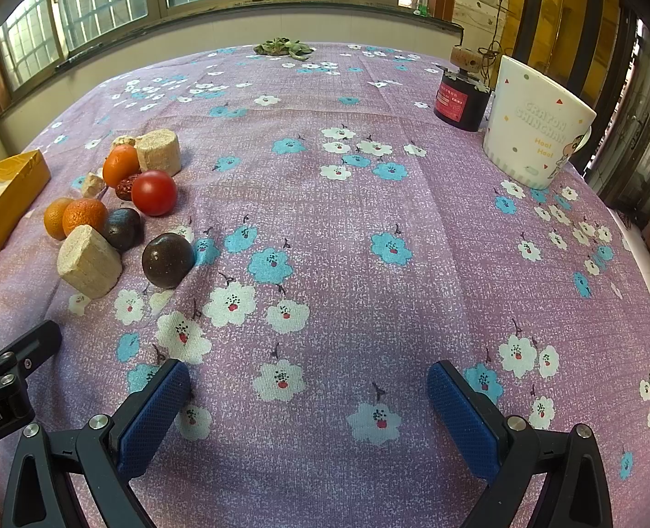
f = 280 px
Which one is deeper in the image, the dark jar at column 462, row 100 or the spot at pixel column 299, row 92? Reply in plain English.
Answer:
Probably the spot at pixel column 299, row 92.
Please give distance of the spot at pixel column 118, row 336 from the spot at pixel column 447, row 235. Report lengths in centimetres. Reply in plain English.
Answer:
Roughly 19.0cm in a straight line.
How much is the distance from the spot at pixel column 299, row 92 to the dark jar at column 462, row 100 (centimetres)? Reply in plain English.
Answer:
About 18.2cm apart.
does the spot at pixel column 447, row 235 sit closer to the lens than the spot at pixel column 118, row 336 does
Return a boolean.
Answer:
False
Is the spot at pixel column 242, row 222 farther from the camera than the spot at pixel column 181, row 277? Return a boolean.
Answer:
True
